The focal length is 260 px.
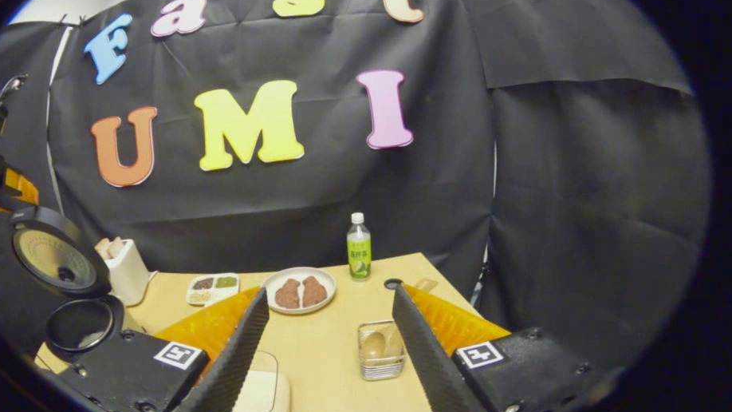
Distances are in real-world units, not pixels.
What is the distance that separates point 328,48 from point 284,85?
0.232m

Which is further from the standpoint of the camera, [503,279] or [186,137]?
[503,279]

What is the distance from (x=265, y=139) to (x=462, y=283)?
1085 millimetres

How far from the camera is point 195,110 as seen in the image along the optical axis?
644 mm

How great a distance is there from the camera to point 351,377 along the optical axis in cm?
35.7

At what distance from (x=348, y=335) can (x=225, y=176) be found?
0.652m

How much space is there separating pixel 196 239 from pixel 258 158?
39.2 cm

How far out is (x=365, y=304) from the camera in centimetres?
57.9

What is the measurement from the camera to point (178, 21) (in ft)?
1.610

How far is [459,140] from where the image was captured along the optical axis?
36.24 inches

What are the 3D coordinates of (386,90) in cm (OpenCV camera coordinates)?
(8.4, -45.2, 80.4)

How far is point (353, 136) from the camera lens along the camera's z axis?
2.668 feet

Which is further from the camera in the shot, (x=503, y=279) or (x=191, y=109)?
(x=503, y=279)

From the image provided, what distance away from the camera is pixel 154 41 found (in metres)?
0.484

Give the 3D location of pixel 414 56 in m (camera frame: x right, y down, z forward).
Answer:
(0.206, -0.622, 0.785)

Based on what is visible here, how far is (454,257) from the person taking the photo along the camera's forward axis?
3.423 feet
